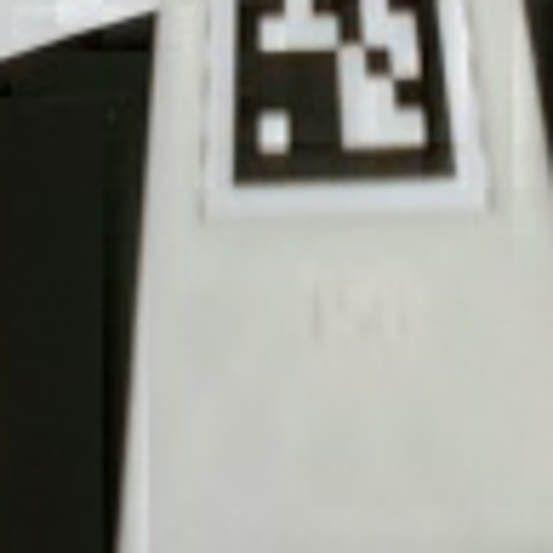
Query: Range to the point at column 122, row 151? Write numbers in words.
Result: Twenty-two centimetres
Query: Depth check: which is nearer the camera, the point at column 8, row 401 or the point at column 19, row 2?
Result: The point at column 8, row 401
Query: does the camera sit more than 10 centimetres from the point at column 94, row 133
Result: Yes
